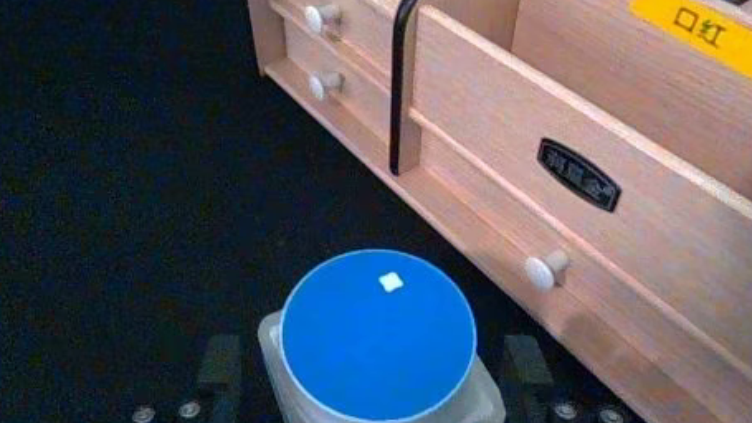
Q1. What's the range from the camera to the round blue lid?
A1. It's 17.7 cm away.

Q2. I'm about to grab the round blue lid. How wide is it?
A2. I'd say 5.2 cm.

